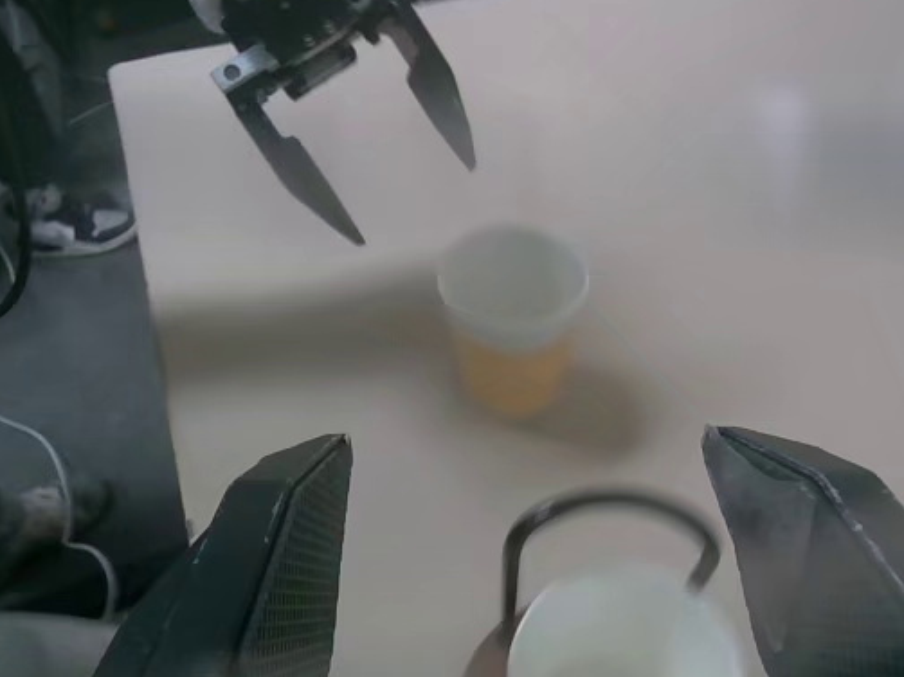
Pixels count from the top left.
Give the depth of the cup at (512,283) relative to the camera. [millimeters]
It's about 359 millimeters away.

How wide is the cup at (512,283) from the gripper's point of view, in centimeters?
Roughly 6.3 centimeters.

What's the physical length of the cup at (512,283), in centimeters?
It's 9.2 centimeters long.

